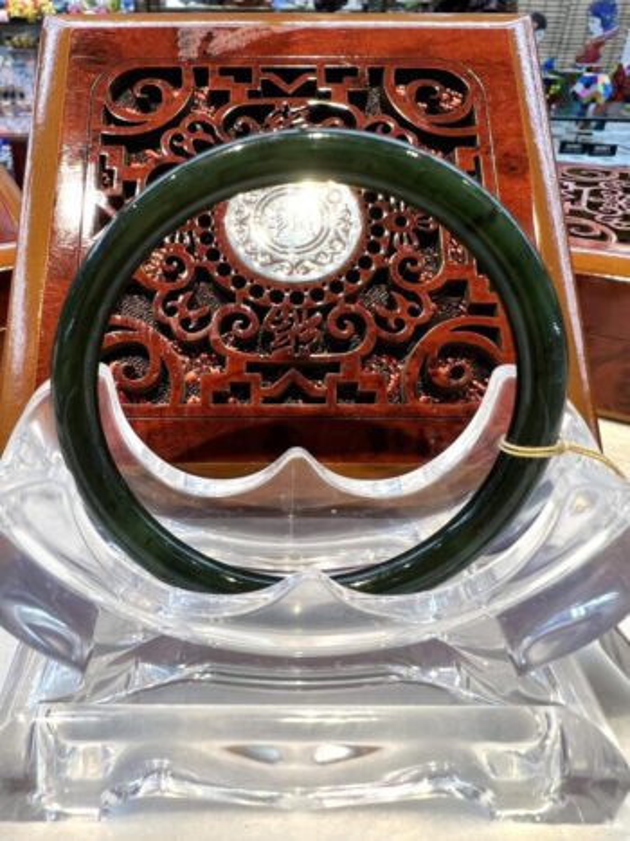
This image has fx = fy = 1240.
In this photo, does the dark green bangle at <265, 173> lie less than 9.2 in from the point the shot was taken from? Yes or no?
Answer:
yes
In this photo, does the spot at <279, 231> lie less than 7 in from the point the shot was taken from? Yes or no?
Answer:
no
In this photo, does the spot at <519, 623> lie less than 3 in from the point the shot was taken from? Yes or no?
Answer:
no
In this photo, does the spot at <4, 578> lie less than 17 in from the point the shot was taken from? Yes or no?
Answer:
yes
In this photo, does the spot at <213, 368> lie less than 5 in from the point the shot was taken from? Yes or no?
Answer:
no
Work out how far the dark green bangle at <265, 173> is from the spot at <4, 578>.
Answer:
Estimated: 6.9 cm.
